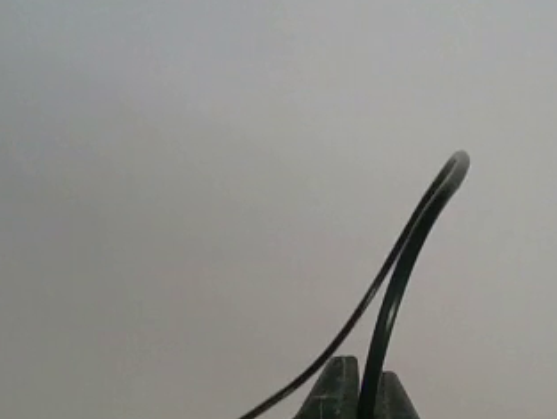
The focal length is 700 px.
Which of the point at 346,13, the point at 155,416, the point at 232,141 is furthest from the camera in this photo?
the point at 155,416

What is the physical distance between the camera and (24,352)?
1.888 feet

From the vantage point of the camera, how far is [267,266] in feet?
1.749

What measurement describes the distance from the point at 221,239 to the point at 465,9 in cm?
23.5

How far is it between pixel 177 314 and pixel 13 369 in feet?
0.483

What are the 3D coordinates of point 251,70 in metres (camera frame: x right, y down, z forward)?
(-0.016, -0.092, 0.486)

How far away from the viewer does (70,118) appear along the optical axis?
0.508m

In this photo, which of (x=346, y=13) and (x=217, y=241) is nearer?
(x=346, y=13)

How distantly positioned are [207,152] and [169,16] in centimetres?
9.1

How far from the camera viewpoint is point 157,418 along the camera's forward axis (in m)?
0.587

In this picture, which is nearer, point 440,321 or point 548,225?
point 548,225

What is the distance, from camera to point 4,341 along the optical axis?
1.881ft

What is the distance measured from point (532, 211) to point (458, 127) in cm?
8.7

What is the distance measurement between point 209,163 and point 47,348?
0.681ft

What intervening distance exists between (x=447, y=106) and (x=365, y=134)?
0.196 feet

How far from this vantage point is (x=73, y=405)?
589mm

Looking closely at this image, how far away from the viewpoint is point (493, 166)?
493 millimetres

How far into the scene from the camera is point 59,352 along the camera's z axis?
1.879 ft

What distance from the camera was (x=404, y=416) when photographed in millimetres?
107

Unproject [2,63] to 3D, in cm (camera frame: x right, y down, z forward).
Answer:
(-18.1, -9.5, 50.0)

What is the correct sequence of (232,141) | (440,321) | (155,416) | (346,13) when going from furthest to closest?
(155,416) → (440,321) → (232,141) → (346,13)

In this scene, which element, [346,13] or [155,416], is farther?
[155,416]

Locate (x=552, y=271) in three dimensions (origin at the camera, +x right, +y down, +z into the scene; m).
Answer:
(0.212, 0.047, 0.516)
